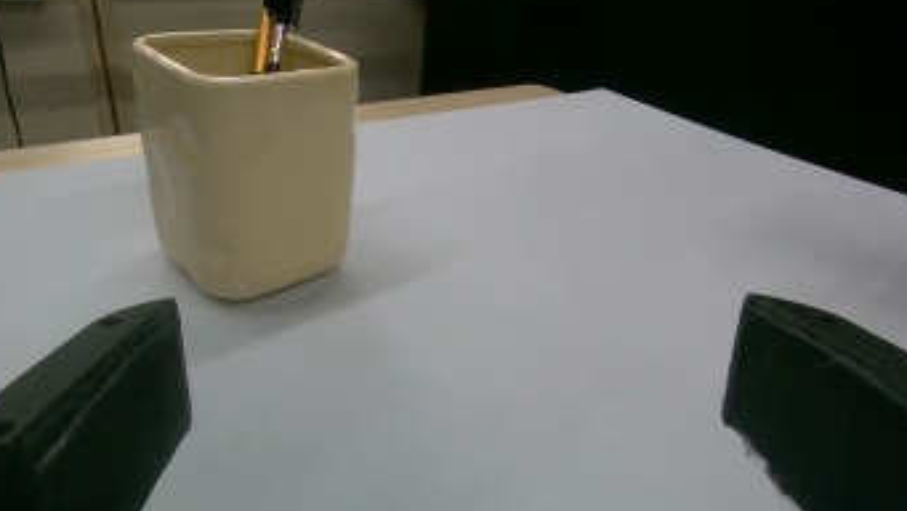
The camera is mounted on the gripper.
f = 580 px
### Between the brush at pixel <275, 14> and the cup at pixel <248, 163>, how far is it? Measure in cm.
10.0 centimeters

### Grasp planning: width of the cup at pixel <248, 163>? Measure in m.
0.095 meters

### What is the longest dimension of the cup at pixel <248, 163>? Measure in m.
0.136 meters

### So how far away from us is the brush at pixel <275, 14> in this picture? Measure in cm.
29.2 centimeters

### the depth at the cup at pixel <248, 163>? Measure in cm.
24.1 centimeters

